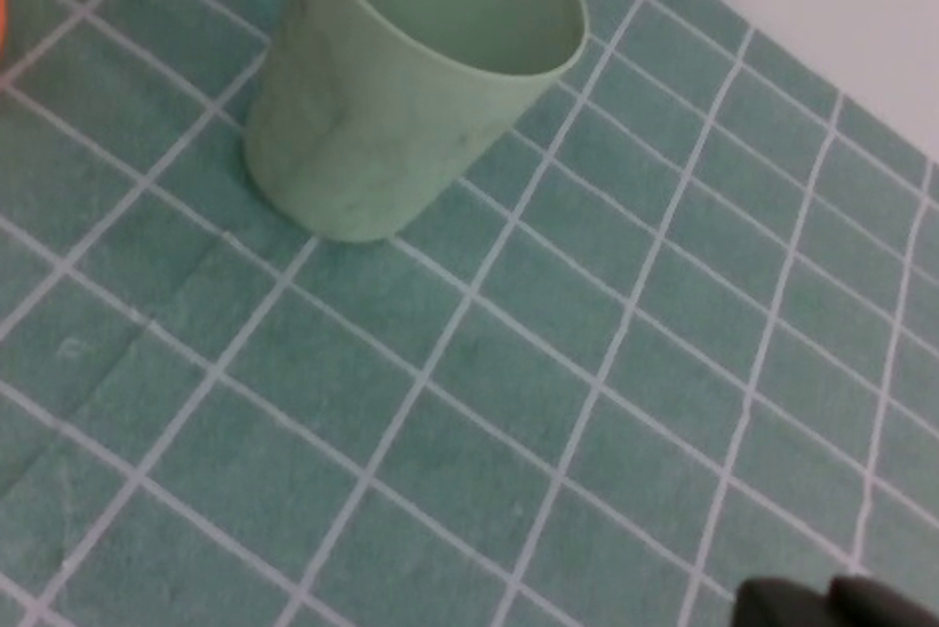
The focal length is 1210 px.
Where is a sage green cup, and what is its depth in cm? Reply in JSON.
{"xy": [431, 17], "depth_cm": 35.9}
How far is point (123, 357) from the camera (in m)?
0.32
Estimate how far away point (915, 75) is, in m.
0.54
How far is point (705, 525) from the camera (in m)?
0.37
